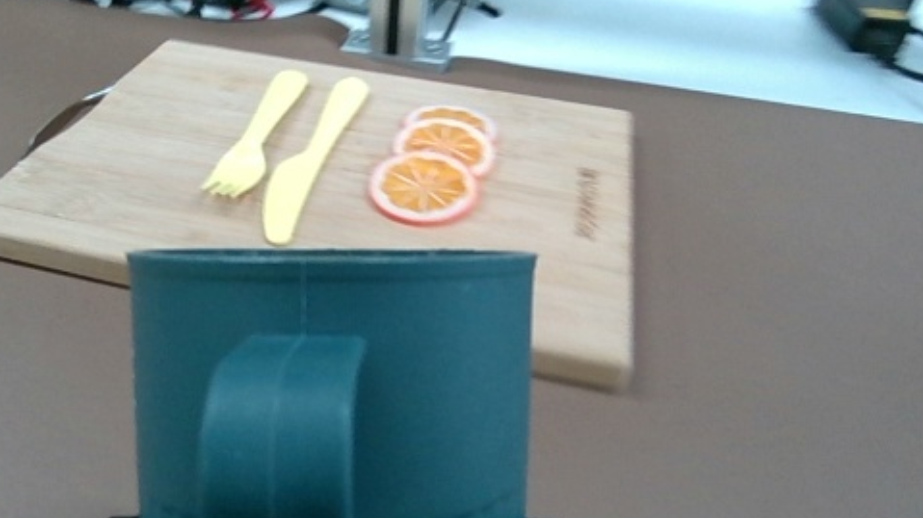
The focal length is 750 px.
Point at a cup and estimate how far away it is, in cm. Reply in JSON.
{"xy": [332, 397], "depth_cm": 9.6}
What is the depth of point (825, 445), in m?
0.303
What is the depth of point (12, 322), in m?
0.336
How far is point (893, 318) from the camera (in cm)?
36.5
